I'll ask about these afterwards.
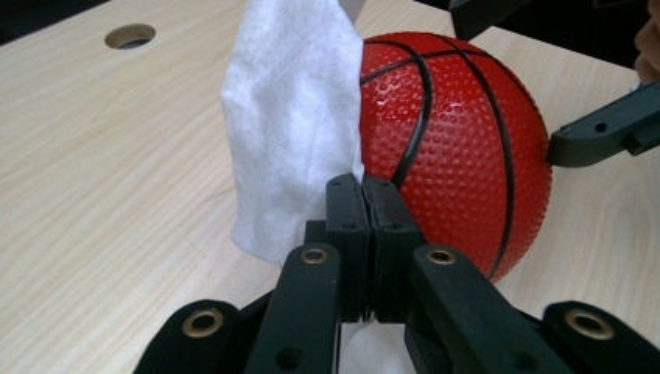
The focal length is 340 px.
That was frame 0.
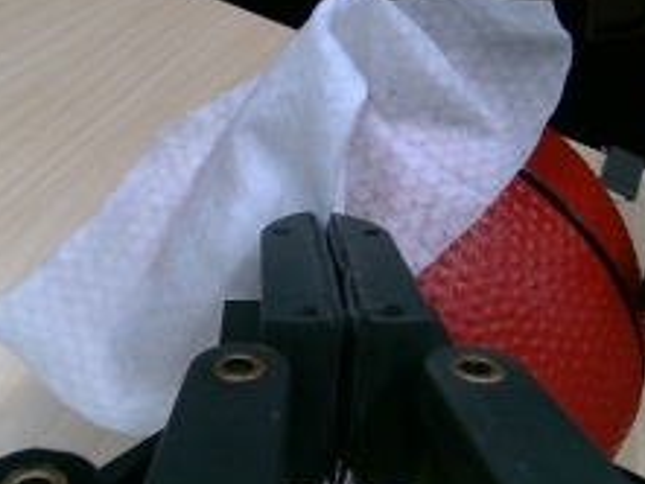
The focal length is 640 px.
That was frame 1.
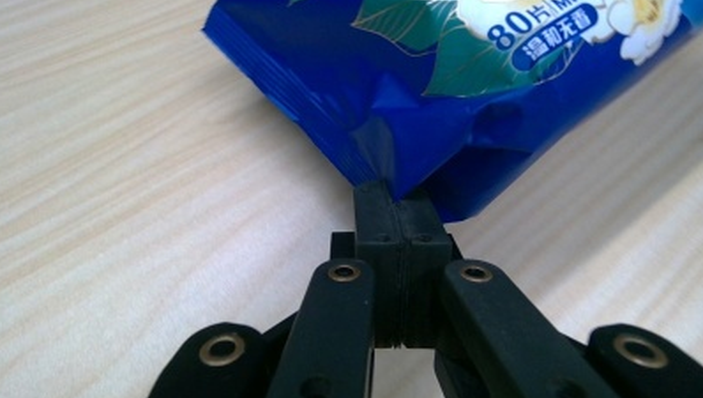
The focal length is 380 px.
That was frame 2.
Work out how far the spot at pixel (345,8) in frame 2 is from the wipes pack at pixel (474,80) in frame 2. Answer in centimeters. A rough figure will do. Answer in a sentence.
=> Going straight from the spot at pixel (345,8) in frame 2 to the wipes pack at pixel (474,80) in frame 2 covers 3 cm.
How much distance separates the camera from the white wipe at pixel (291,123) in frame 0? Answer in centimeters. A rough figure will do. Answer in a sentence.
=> From the lens, the white wipe at pixel (291,123) in frame 0 is about 10 cm away.
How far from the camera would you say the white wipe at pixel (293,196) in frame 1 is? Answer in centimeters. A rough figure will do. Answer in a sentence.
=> The range from the camera to the white wipe at pixel (293,196) in frame 1 is 12 cm.
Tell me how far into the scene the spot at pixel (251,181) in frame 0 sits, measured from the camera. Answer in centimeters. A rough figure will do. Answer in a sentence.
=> The spot at pixel (251,181) in frame 0 has a depth from the camera of 12 cm.
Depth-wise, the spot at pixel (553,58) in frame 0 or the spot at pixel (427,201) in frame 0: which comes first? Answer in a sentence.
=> Checking the spot at pixel (553,58) in frame 0 against the spot at pixel (427,201) in frame 0, the one with less depth is the spot at pixel (427,201) in frame 0.
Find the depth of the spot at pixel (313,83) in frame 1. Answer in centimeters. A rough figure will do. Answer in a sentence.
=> From the lens, the spot at pixel (313,83) in frame 1 is about 11 cm away.
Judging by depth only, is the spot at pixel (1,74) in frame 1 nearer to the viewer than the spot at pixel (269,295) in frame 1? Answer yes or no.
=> No
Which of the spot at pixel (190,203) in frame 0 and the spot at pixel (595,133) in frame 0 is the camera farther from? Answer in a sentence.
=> Of the spot at pixel (190,203) in frame 0 and the spot at pixel (595,133) in frame 0, the more remote from the camera is the spot at pixel (190,203) in frame 0.
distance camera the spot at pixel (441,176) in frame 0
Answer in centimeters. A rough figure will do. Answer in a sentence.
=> The estimated depth of the spot at pixel (441,176) in frame 0 from the camera is 10 cm.
